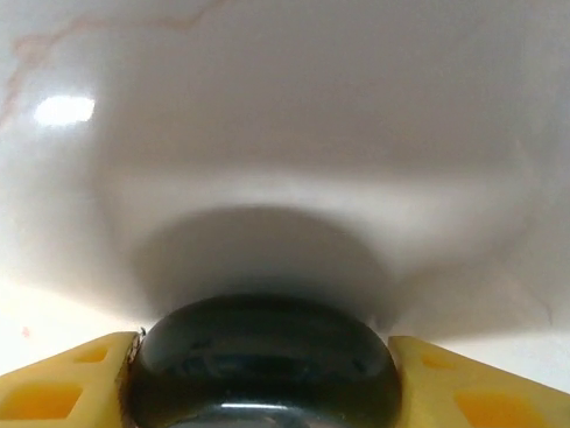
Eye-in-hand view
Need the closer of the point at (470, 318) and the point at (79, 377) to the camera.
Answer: the point at (79, 377)
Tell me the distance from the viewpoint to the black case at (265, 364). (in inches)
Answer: about 2.9 inches
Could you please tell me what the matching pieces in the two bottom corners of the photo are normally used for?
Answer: They are normally used for gripping and holding objects.
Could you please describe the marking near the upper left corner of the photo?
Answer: There are faint reddish-brown lines, like the veins in marble.
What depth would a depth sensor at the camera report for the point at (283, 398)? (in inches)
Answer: about 2.9 inches
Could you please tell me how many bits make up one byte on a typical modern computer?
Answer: Eight bits
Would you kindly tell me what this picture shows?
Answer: A dark, glossy, rounded object sits between two yellow gripper fingers, against a shiny pale surface.
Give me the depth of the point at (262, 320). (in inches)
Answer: about 3.1 inches
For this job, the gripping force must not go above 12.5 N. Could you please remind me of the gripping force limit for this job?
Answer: 12.5 N
